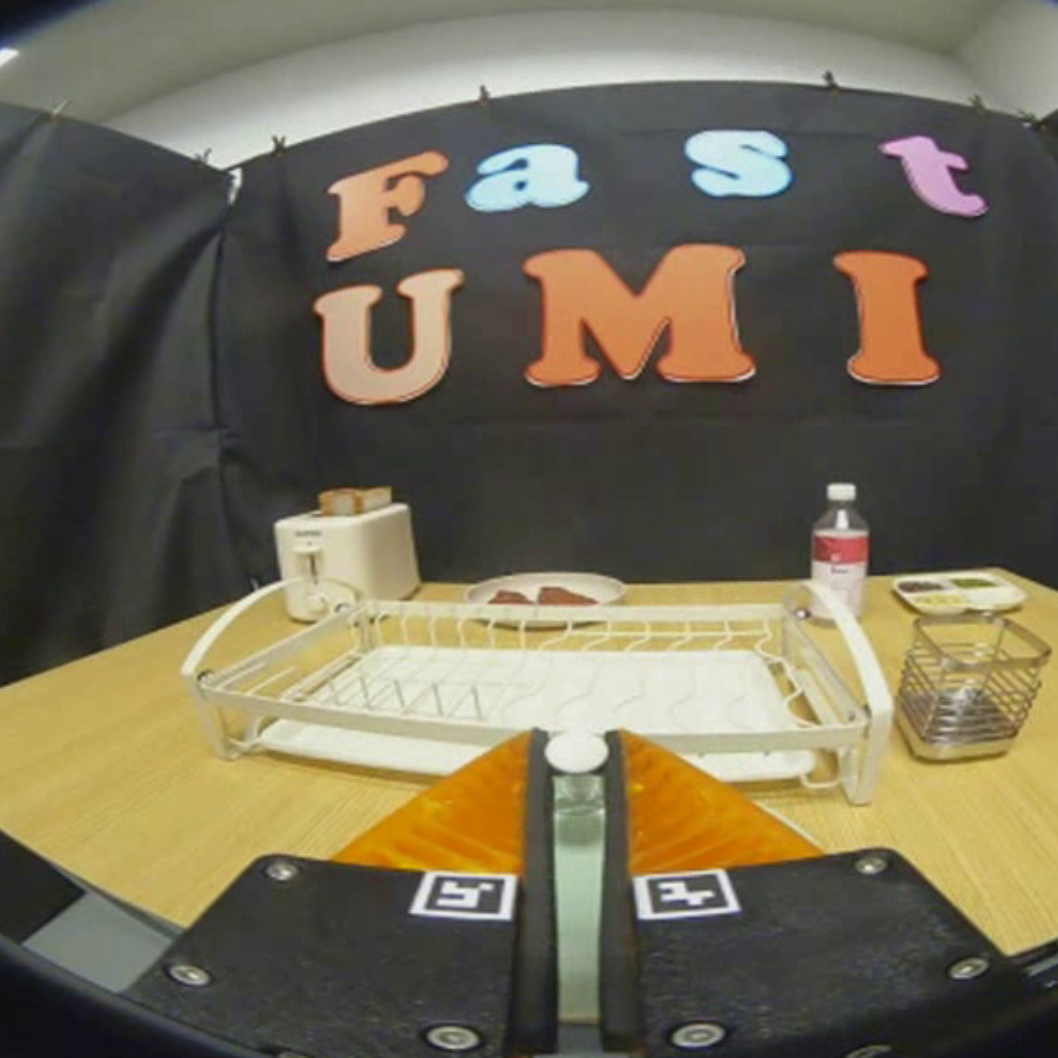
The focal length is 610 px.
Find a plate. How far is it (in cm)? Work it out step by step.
Location: (580, 582)
Endpoints: (464, 599), (623, 599)
Size in the image = 623 - 464 = 159 px
Actual size ≈ 20.8 cm
Distance = focal length · actual size / size in the image = 610 · 20.8 / 159 = 79.8 cm
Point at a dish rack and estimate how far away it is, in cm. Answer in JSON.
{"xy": [404, 681], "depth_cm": 49.7}
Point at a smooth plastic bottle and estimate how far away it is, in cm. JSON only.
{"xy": [837, 535], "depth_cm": 58.7}
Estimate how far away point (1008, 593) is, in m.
0.610
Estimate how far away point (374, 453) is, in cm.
96.2
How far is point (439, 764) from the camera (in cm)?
35.3
